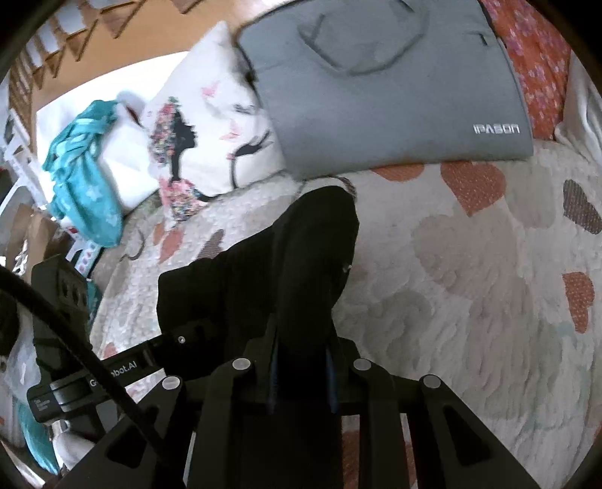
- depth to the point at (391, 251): 8.3 inches
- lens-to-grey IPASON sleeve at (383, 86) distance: 8.5 inches
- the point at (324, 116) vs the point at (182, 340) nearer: the point at (182, 340)
